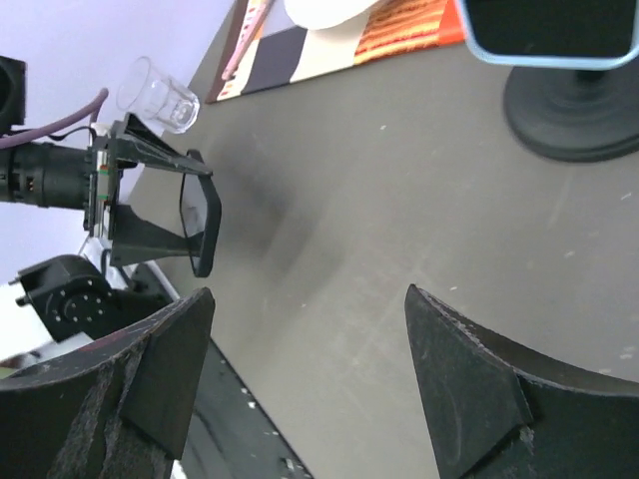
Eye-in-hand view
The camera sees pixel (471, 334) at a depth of 9.8 centimetres.
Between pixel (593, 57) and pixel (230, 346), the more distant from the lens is pixel (230, 346).
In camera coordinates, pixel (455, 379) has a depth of 9.9 centimetres.
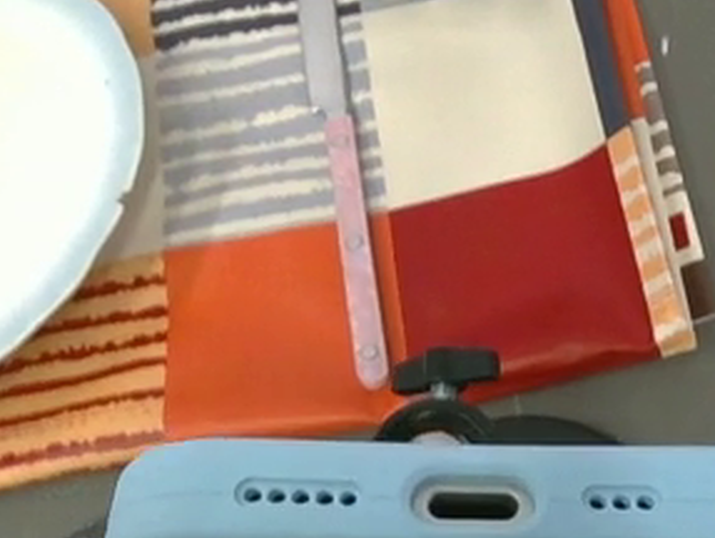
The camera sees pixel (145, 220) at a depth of 41.6 centimetres.
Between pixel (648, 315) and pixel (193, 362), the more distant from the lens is pixel (193, 362).
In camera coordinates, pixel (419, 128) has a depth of 40.1 centimetres.
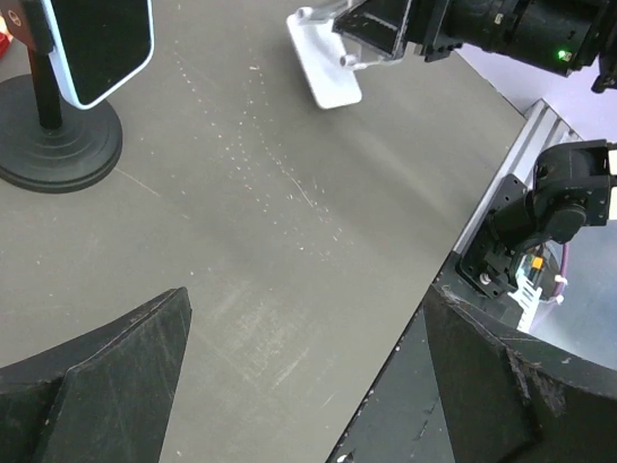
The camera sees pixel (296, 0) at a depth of 58.6 centimetres.
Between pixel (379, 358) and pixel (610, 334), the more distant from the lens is pixel (610, 334).
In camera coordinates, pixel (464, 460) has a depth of 10.9 centimetres.
